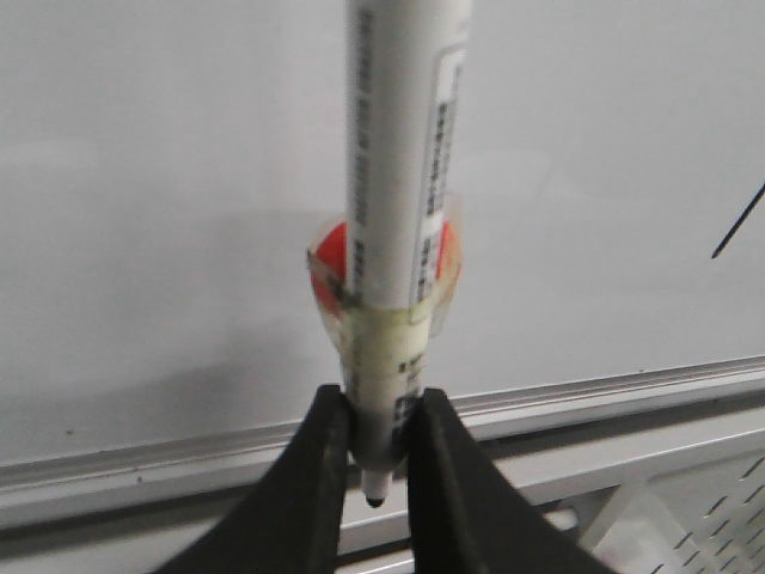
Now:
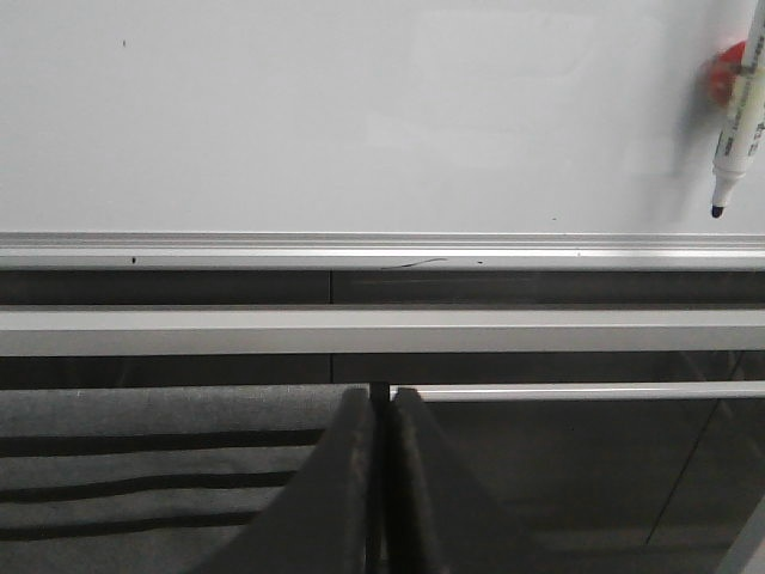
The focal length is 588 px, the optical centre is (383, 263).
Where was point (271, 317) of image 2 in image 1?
out of view
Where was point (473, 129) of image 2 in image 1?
out of view
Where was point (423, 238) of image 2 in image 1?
out of view
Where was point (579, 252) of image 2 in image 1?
[139, 478]
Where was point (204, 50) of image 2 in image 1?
out of view
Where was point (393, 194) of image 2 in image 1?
out of view
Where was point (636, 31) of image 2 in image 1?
[152, 90]
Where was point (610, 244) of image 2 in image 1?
[201, 452]
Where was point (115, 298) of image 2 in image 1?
out of view
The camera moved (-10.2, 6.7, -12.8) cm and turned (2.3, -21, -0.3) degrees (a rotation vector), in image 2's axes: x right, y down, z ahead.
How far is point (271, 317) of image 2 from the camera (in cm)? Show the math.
In image 1: out of view, so can't triangulate
Estimated depth ≈ 31.1 cm
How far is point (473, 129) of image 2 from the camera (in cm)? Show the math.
In image 1: out of view, so can't triangulate
Estimated depth ≈ 25.7 cm
